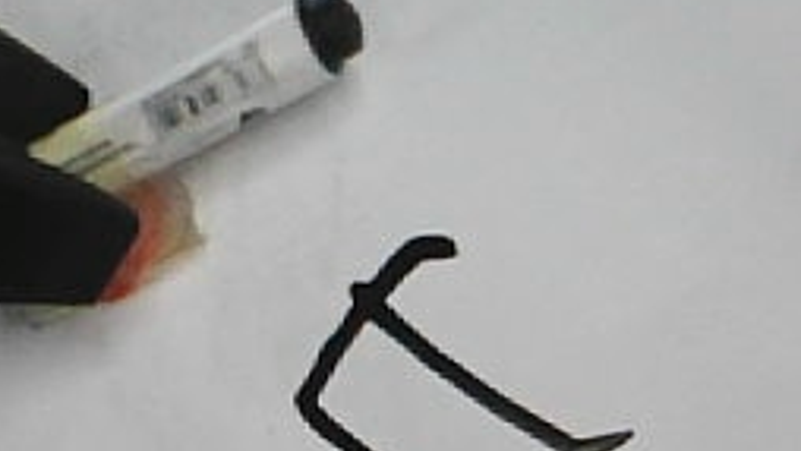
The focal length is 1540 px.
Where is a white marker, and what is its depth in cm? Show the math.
Pixel: (298, 52)
Edges: (186, 66), (223, 135)
Size in the image = √((223 - 186)² + (135 - 66)²) = 78 px
Real size ≈ 1.4 cm
Distance from the camera = focal length · real size / size in the image = 1540 · 1.4 / 78 = 27.6 cm
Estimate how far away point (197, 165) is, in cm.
31.1
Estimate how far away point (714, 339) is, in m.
0.270
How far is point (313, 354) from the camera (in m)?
0.299
